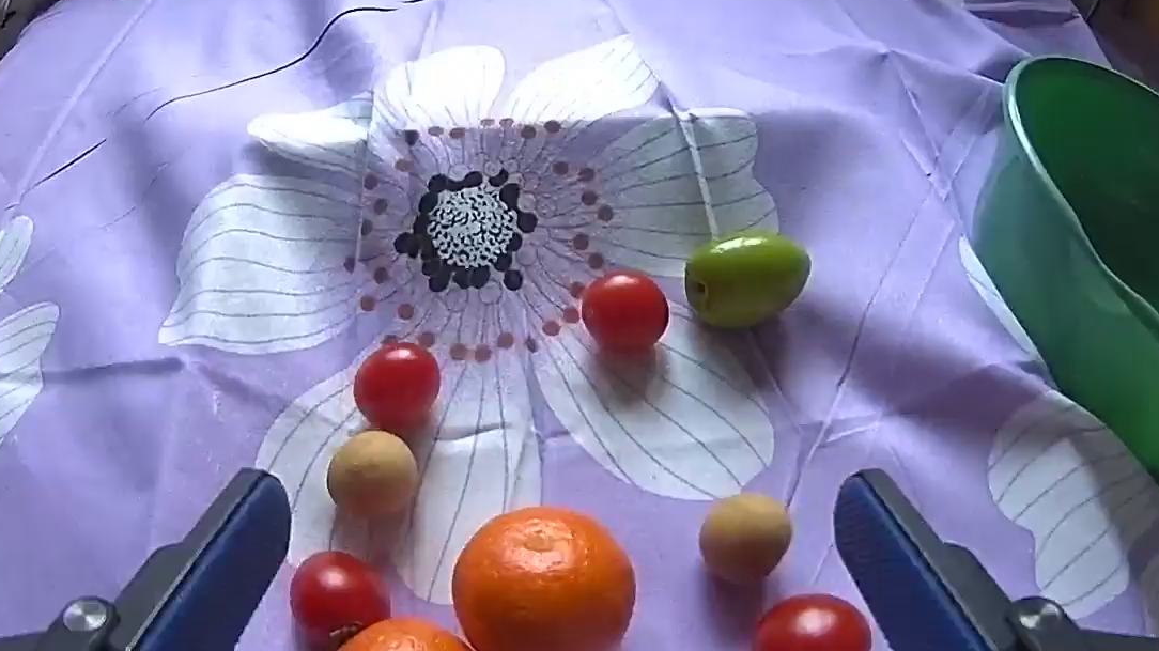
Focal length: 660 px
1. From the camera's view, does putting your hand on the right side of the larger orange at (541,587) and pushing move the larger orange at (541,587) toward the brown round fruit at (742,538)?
no
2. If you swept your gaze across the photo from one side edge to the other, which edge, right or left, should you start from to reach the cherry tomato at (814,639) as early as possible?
right
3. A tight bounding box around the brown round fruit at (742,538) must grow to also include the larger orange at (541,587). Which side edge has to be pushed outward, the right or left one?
left
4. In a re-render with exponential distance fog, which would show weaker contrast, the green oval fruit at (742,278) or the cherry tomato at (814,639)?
the green oval fruit
